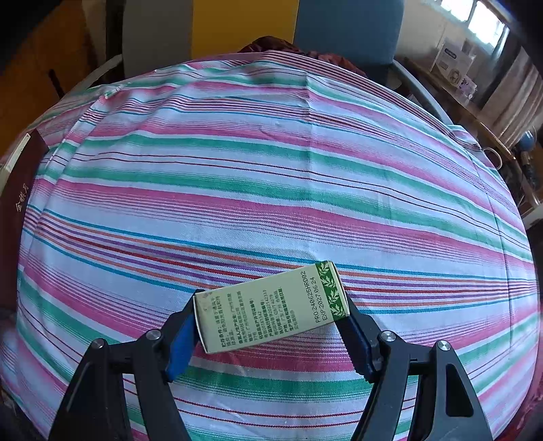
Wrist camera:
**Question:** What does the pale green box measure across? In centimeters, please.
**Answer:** 3.0 cm

